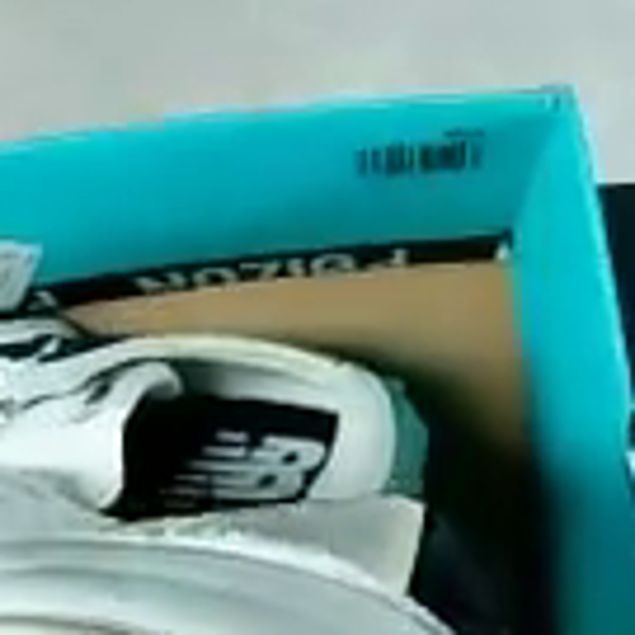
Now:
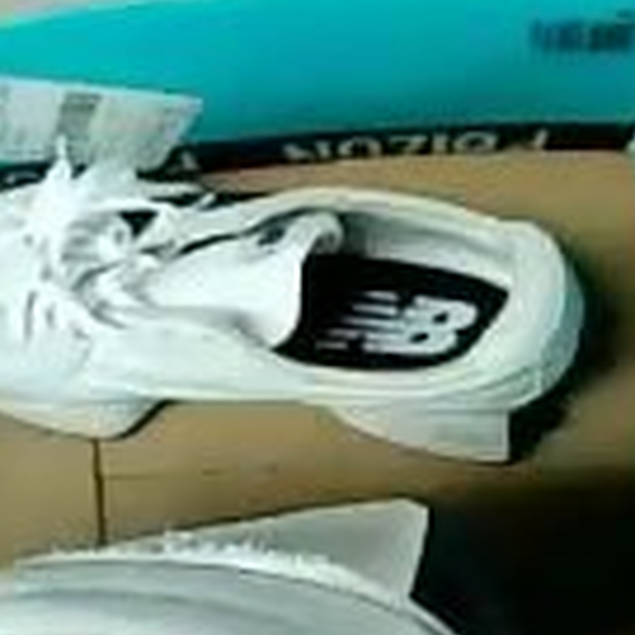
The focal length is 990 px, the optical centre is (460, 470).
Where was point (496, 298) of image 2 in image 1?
[334, 437]
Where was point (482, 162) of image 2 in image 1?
[342, 283]
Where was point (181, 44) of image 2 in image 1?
[20, 192]
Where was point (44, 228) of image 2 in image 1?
out of view
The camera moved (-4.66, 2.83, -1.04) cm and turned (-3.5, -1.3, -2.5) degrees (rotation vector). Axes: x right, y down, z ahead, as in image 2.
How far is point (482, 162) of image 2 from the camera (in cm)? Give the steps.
Same point in image 1: (342, 283)
Lens distortion: too large to triangulate
Depth ≈ 42.6 cm
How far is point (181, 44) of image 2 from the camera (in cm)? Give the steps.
Same point in image 1: (20, 192)
Lens distortion: too large to triangulate
Depth ≈ 30.3 cm
